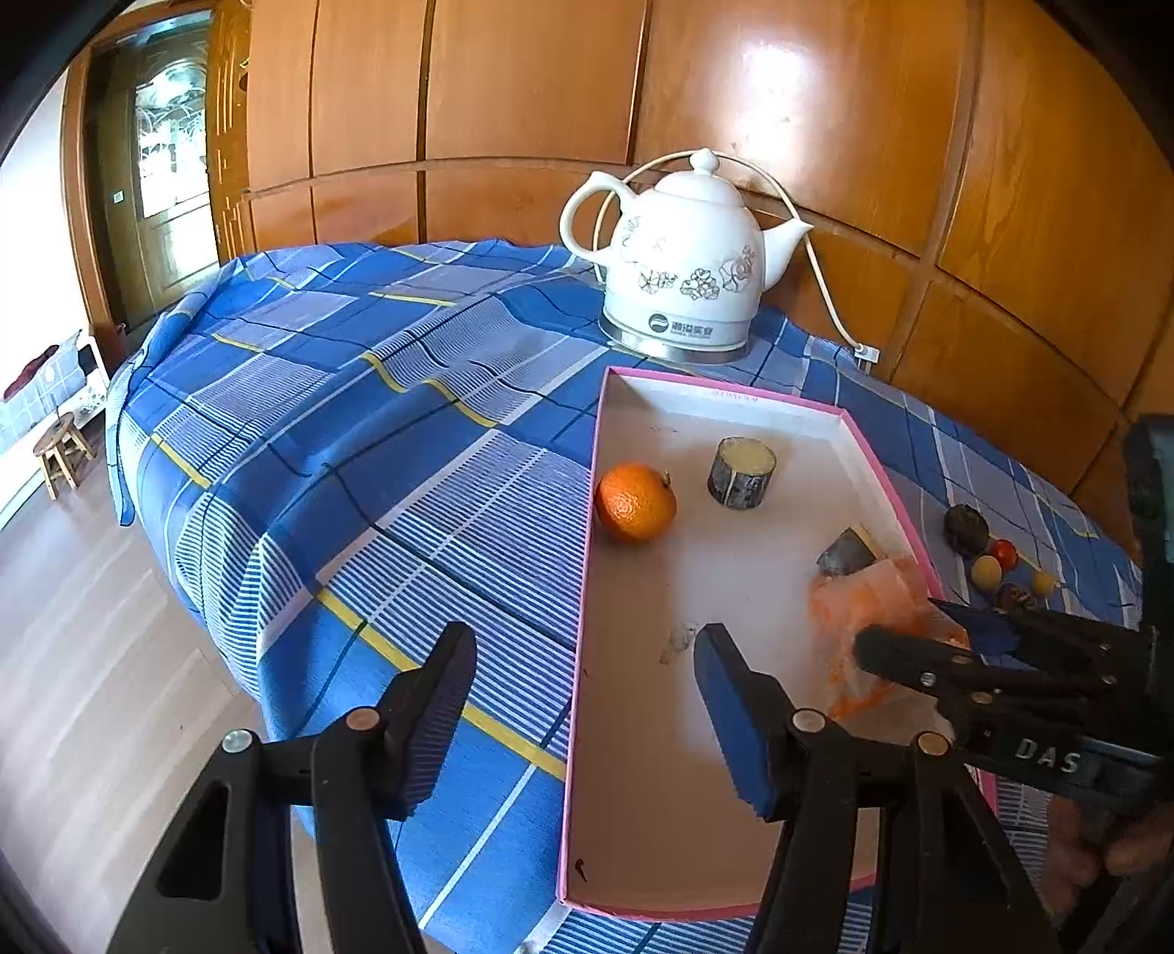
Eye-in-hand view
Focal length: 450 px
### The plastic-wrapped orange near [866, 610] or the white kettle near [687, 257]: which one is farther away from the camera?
the white kettle

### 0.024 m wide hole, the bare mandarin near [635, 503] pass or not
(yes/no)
no

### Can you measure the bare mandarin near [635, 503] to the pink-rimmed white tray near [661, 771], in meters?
0.116 m

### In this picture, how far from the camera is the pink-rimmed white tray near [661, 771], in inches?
5.8 in

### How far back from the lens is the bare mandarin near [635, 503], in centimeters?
20.4 cm

